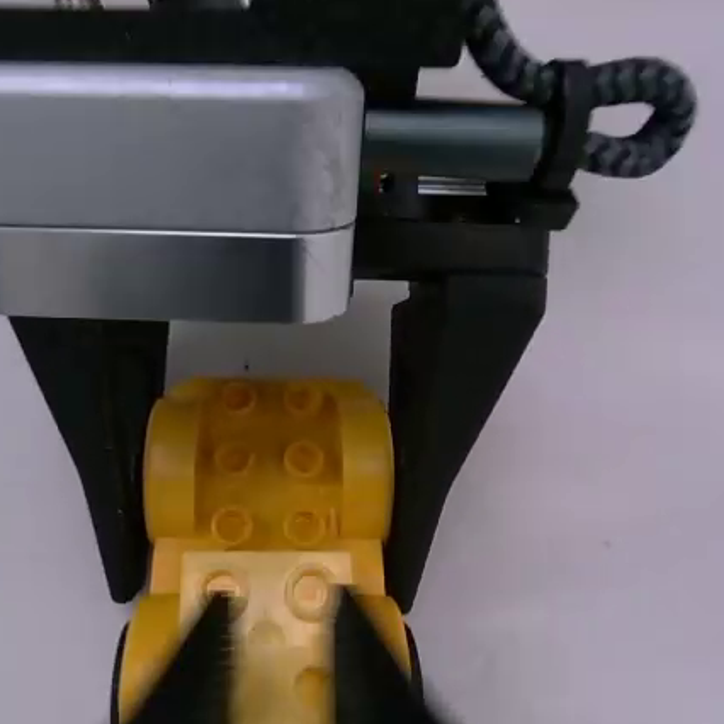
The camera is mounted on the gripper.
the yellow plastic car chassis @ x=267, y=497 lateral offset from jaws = 3 mm to the left
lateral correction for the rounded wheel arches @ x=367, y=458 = Right
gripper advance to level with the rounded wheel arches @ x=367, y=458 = 46 mm
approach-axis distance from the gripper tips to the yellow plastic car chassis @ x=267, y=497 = 44 mm
